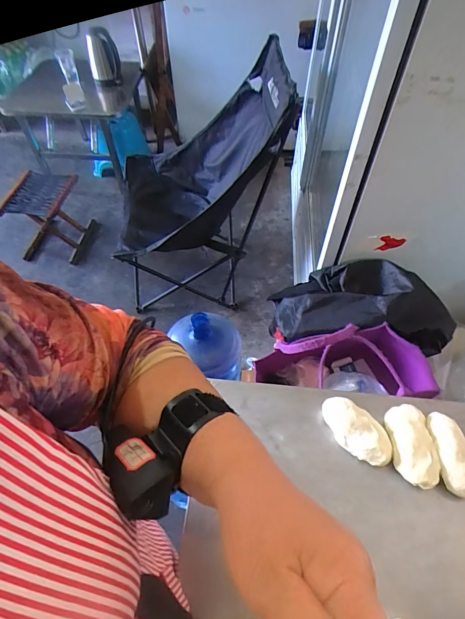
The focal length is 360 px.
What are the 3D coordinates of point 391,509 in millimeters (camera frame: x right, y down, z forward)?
(195, 245, 445)

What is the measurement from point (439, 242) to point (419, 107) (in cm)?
36.4

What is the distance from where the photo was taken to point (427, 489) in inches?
18.06

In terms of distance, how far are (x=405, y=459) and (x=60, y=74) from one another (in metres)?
2.035

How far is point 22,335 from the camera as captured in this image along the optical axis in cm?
22.0

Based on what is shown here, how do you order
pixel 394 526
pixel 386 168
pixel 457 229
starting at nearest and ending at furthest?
1. pixel 394 526
2. pixel 386 168
3. pixel 457 229

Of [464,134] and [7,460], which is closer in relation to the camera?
[7,460]

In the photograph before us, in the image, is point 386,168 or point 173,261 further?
point 173,261

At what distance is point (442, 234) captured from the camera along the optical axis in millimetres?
894

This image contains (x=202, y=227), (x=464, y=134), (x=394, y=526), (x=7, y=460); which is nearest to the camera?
(x=7, y=460)

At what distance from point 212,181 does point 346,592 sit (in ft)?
4.842

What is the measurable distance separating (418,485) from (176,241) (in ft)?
3.305

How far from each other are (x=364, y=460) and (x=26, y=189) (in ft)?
5.566

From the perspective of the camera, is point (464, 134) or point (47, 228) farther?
point (47, 228)

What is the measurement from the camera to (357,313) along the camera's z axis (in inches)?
33.47

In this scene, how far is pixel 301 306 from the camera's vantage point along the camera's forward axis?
896 millimetres

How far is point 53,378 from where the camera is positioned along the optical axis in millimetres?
238

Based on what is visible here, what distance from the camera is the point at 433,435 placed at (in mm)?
473

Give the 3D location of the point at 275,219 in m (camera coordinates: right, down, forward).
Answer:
(0.237, -0.497, 2.010)

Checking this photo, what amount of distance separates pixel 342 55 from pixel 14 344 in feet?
4.579

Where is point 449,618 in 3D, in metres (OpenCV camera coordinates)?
(0.233, 0.333, 0.390)

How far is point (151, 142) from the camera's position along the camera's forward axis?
221.5 centimetres

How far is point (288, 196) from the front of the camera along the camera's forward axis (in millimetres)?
2118
